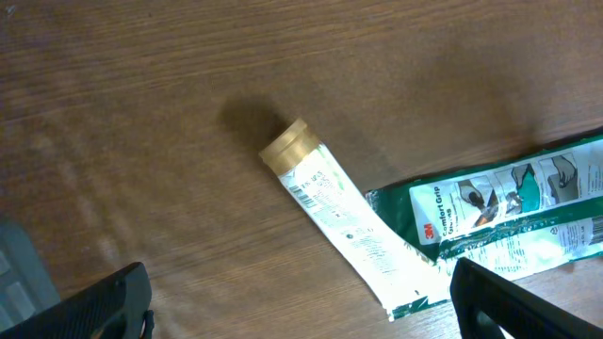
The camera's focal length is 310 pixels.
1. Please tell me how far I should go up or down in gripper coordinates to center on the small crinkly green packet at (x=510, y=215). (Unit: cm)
down: 10.8 centimeters
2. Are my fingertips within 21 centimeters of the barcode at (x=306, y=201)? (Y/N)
Y
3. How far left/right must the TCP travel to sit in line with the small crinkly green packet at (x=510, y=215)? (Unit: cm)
right: 21.6 centimeters
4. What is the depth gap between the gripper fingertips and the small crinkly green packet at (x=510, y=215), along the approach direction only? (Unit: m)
about 0.193 meters
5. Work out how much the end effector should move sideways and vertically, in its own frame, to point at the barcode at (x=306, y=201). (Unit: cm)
right: 0.4 centimeters; down: 6.2 centimeters
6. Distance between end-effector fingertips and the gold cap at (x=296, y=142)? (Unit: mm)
about 153 millimeters
